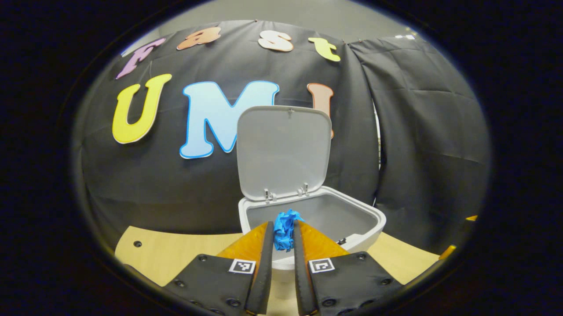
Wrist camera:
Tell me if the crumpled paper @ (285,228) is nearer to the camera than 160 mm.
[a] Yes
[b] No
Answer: [a]
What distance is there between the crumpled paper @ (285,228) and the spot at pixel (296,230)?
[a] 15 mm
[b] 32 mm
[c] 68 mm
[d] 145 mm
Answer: [a]
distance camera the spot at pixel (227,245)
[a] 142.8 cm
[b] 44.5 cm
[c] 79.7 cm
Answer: [b]
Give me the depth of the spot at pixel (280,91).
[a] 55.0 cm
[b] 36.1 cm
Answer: [a]
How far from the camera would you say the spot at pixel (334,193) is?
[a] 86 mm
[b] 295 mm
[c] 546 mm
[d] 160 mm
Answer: [b]
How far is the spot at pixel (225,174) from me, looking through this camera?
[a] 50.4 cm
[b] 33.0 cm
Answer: [a]
